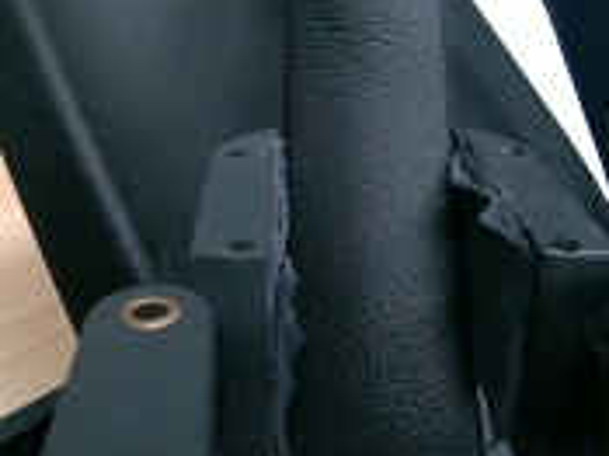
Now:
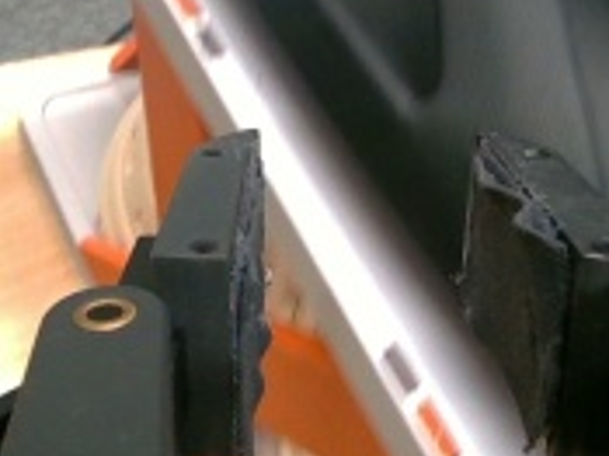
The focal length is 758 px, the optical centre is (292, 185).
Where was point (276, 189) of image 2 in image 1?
hidden
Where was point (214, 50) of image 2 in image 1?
hidden
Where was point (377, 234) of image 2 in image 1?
hidden
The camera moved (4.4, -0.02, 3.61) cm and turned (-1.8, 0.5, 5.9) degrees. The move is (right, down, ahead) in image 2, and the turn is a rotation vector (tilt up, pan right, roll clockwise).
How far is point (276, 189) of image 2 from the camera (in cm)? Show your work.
Same point in image 1: hidden, so can't triangulate
Estimated depth ≈ 15.7 cm
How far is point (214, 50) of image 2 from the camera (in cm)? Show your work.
Same point in image 1: hidden, so can't triangulate
Estimated depth ≈ 17.1 cm
